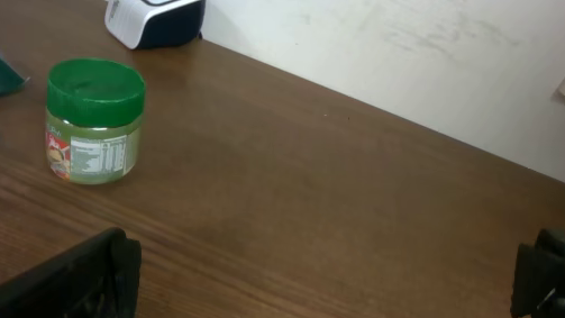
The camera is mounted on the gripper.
Turning the image 90 degrees counterclockwise, in which half would the jar land, top or bottom? Bottom
To get closer to the jar, which way should the gripper slide sideways in the camera's view, left or right? Left
